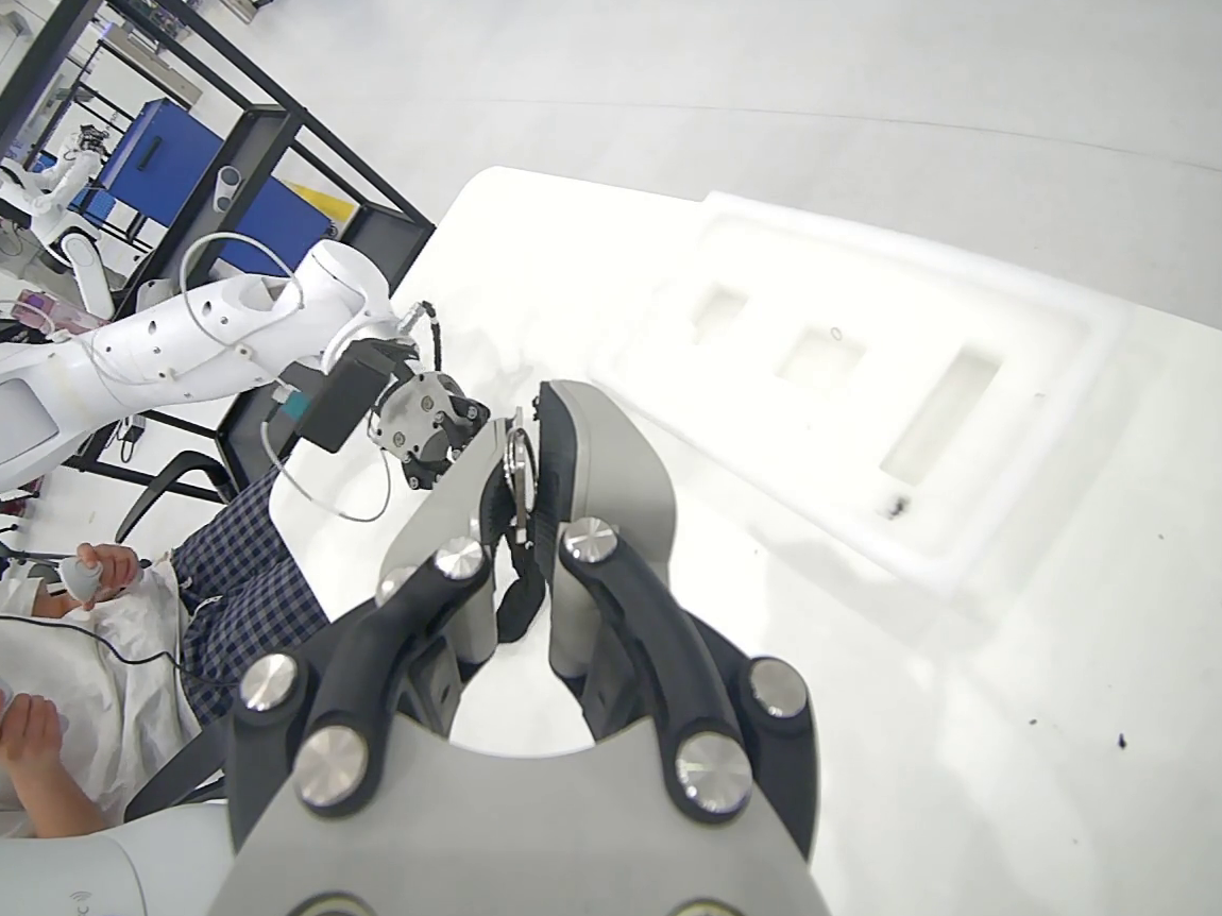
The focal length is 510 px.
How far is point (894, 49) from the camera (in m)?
1.110
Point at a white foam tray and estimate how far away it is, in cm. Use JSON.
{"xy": [885, 382], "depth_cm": 33.7}
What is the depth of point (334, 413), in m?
0.319
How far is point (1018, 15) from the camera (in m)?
0.968
